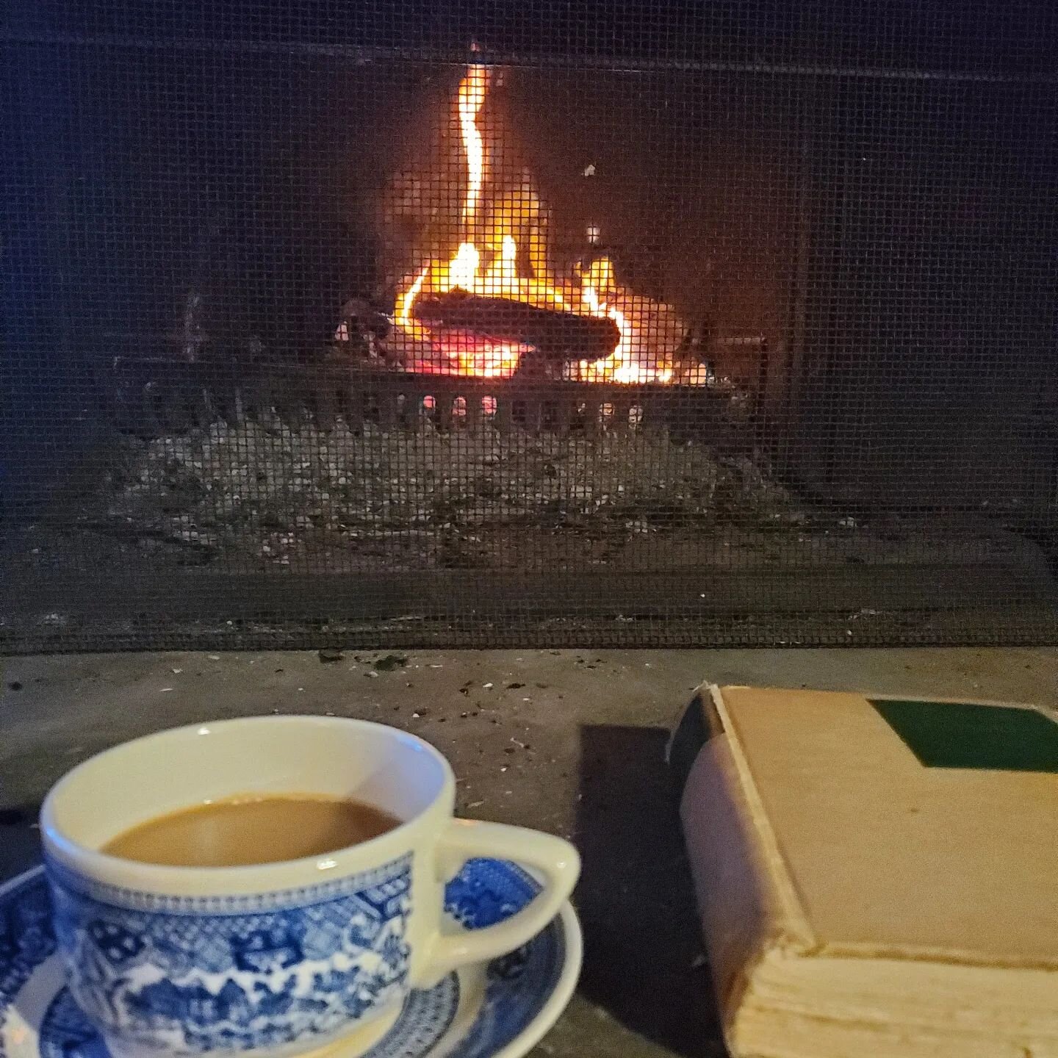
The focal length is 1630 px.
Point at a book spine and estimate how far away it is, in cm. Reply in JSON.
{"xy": [735, 870], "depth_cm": 39.5}
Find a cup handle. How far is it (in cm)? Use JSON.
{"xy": [519, 923], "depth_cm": 34.2}
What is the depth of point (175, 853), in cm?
34.8
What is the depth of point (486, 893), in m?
0.375
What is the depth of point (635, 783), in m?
0.513
